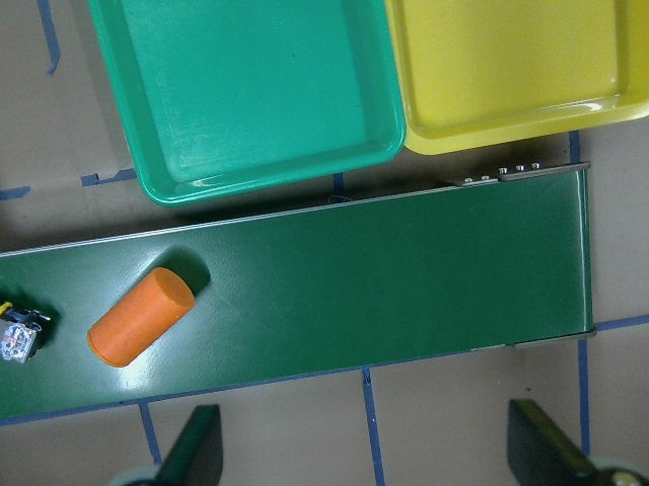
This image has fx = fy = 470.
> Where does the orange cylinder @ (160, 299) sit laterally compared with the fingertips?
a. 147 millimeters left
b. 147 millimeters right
a. 147 millimeters left
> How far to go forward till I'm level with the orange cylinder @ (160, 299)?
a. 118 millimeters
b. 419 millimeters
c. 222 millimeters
c. 222 millimeters
